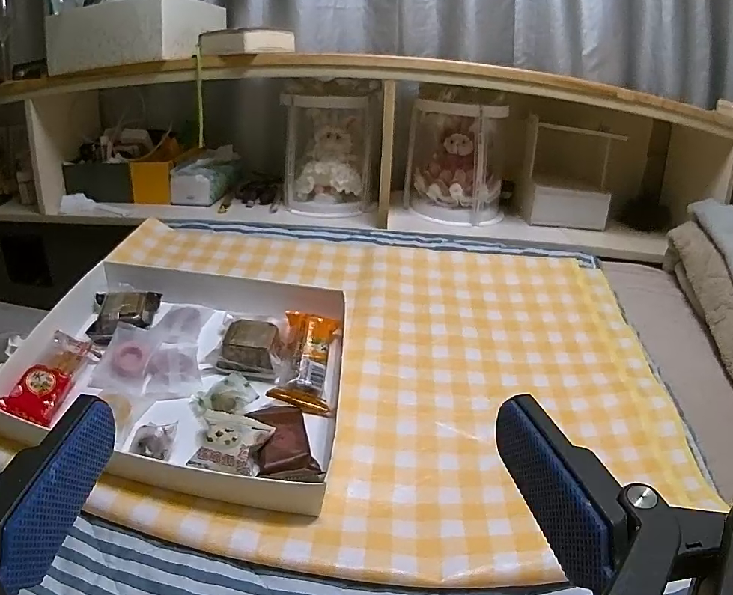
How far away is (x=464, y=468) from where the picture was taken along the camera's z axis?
395mm

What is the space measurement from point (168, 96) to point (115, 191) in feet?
0.94

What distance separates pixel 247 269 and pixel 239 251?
4.9cm

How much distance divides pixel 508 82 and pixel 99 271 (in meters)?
0.66

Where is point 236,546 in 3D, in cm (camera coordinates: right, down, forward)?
(-8.9, 18.6, 29.2)

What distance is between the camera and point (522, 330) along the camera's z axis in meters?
0.57

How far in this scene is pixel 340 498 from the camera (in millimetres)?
355

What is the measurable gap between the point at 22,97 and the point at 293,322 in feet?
2.40

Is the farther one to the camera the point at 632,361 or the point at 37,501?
the point at 632,361

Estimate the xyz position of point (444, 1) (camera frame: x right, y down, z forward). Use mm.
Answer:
(192, -634, 839)

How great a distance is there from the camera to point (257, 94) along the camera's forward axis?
92.9 cm

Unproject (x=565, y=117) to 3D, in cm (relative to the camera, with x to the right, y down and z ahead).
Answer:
(41.5, -35.0, 81.6)

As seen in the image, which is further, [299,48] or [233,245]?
[299,48]

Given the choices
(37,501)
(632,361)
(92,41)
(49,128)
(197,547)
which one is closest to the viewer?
(37,501)

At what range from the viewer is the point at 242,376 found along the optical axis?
1.439ft

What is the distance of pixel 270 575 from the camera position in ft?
0.93

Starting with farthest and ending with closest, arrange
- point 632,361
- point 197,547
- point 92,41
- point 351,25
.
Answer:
1. point 351,25
2. point 92,41
3. point 632,361
4. point 197,547

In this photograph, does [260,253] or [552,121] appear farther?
[552,121]

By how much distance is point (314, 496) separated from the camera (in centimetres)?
31.6

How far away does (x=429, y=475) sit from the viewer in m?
0.39

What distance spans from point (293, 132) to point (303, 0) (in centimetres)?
35.8

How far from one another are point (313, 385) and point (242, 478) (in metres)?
0.14

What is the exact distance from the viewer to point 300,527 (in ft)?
1.05
